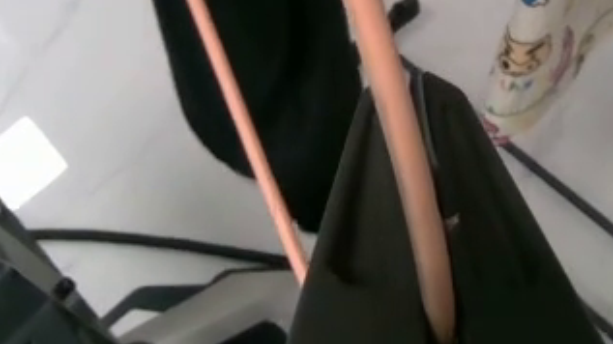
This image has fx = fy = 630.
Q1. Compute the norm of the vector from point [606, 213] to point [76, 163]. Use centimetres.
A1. ~98cm

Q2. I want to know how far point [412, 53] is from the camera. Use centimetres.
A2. ~121cm

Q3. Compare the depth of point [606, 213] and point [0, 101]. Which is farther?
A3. point [0, 101]

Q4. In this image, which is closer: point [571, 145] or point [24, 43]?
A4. point [571, 145]

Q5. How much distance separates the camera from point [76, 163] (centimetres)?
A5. ~123cm

